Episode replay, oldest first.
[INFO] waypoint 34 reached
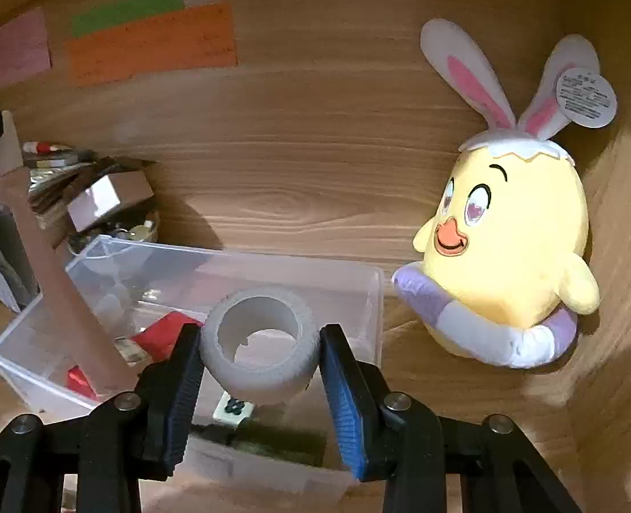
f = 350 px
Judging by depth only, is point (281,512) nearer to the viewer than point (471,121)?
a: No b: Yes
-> b
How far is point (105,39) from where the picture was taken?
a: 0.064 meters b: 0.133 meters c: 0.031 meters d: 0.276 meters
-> d
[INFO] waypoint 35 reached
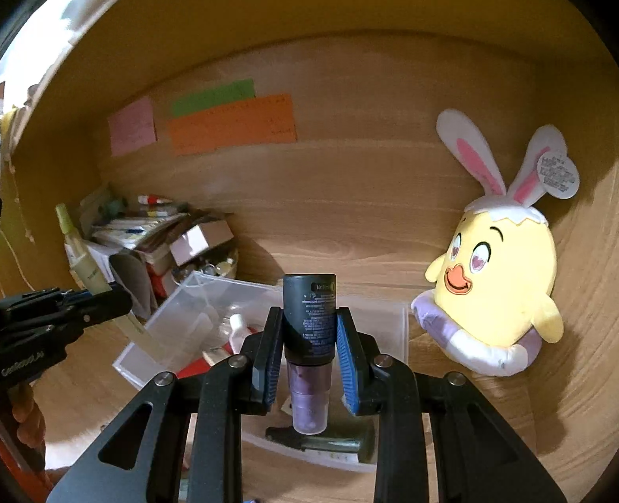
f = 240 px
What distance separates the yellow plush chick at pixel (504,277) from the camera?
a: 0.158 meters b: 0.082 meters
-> a
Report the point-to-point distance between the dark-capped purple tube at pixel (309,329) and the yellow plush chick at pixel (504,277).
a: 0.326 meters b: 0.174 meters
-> b
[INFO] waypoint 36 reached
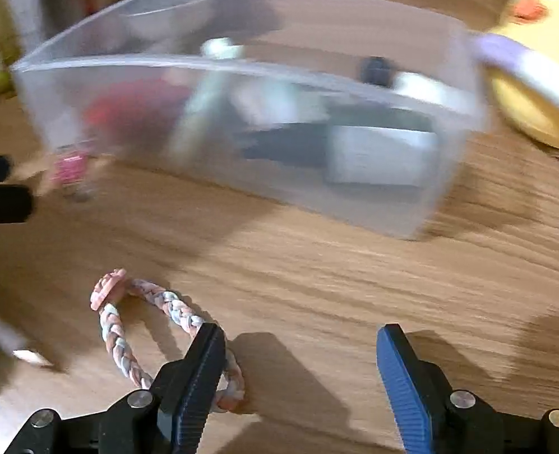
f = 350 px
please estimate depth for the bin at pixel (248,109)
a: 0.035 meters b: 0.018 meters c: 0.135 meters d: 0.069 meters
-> c
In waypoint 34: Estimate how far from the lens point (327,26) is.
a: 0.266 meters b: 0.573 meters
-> a
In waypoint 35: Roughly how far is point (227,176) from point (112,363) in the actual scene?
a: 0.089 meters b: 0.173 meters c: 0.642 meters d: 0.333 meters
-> d
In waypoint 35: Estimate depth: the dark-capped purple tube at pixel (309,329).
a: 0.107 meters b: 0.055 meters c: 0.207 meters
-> a
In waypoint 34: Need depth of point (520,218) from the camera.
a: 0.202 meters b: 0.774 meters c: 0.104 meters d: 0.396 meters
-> a
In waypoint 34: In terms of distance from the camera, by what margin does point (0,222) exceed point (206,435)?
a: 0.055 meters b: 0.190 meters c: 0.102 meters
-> a
